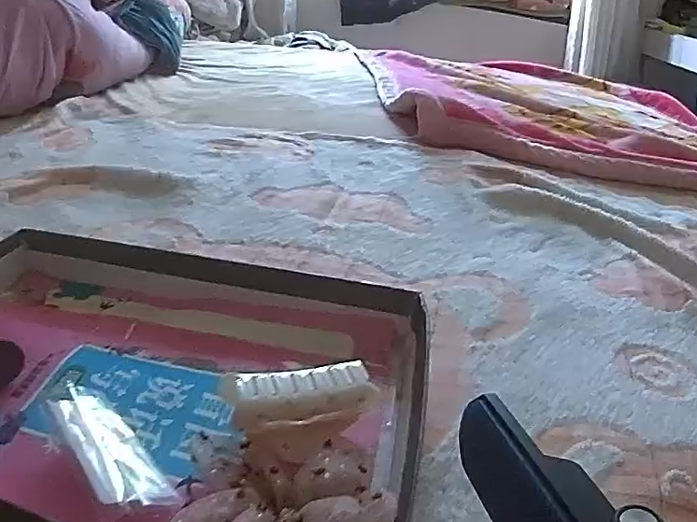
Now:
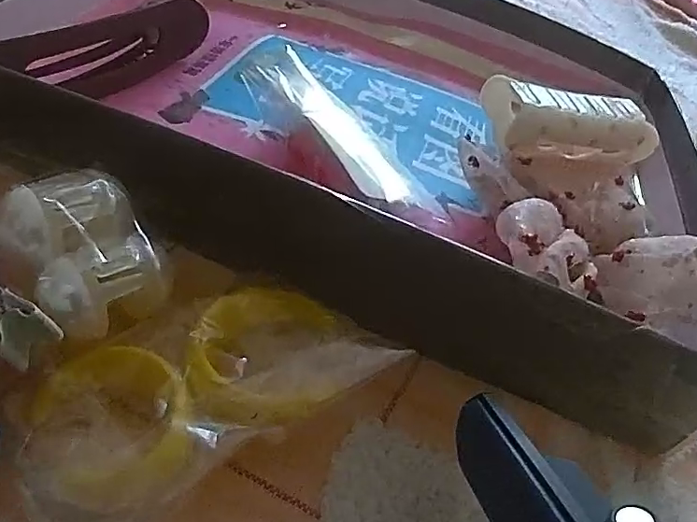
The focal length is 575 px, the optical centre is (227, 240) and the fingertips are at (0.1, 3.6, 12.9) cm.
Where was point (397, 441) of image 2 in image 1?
out of view
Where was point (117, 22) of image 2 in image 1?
out of view
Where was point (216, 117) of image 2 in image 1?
[29, 436]
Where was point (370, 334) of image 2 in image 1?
out of view
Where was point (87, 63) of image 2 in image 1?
out of view
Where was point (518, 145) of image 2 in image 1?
[244, 428]
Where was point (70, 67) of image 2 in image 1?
out of view
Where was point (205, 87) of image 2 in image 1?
[24, 409]
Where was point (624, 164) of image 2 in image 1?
[344, 421]
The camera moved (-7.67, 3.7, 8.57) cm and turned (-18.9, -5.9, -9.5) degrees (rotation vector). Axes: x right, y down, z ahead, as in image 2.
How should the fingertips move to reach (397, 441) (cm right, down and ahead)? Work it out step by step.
In image 1: out of view, so can't triangulate
Depth ≈ 12.2 cm
Right of the camera ≈ 3.9 cm
Down from the camera ≈ 4.6 cm
Offset = (right, down, depth) − fingertips = (3.9, 4.6, 12.2) − (0.1, 3.6, 12.9) = (3.8, 1.0, -0.7) cm
If I closed now, would that point be between the fingertips? maybe
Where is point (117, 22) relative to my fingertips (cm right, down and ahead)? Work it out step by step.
In image 1: out of view, so can't triangulate
Depth ≈ 20.4 cm
Right of the camera ≈ -4.2 cm
Down from the camera ≈ -8.3 cm
Offset = (right, down, depth) − fingertips = (-4.2, -8.3, 20.4) − (0.1, 3.6, 12.9) = (-4.3, -11.9, 7.5) cm
If I closed now, would that point be between the fingertips? no
